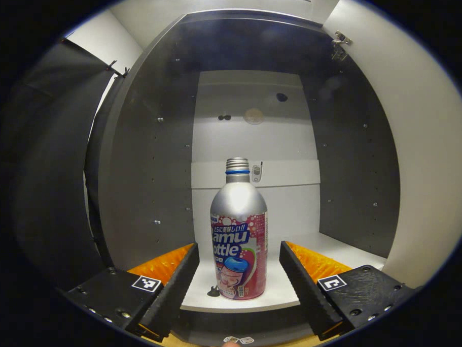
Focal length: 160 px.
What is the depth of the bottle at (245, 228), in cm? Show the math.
Physical size: about 5.4 cm
Edge pixels: (211, 228), (267, 228)
Size in pixels = 267 - 211 = 56 px
Depth = focal length * physical size / size in pixels = 160 * 5.4 / 56 = 15.4 cm
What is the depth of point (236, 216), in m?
0.14
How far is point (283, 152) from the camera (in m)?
0.39
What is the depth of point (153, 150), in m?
0.19
